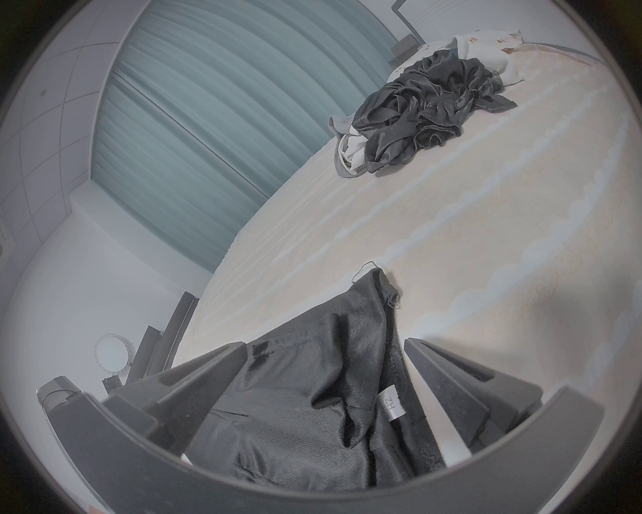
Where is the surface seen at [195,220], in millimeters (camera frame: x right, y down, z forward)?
(-1474, -429, 1740)

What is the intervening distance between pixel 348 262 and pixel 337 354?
0.10m

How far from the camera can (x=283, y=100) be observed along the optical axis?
3.351ft

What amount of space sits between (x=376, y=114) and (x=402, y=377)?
0.32 m

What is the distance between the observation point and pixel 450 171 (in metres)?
0.15

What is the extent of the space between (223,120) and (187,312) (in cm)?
224.8

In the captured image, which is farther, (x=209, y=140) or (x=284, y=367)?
(x=209, y=140)

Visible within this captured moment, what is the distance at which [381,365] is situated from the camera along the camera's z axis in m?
0.10

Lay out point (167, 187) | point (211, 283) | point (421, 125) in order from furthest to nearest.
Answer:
point (167, 187), point (211, 283), point (421, 125)

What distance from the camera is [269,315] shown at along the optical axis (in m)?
0.25

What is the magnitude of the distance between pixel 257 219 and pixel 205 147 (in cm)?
100.4

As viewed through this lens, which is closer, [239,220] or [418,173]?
[418,173]

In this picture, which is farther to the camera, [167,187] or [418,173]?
[167,187]

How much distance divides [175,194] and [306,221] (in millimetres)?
2034

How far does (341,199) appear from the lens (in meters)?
0.30

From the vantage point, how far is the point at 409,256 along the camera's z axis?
139 mm

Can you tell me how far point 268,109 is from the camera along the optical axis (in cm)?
106.2

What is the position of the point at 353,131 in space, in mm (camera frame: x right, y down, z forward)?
(58, -219, 260)

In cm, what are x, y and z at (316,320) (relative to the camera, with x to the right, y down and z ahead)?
(-0.4, 6.0, 16.0)

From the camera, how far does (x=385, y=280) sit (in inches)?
5.36

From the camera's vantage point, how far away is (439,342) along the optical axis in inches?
3.43

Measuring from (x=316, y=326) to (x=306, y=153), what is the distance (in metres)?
1.48

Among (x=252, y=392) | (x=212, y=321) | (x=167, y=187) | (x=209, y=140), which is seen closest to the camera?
(x=252, y=392)
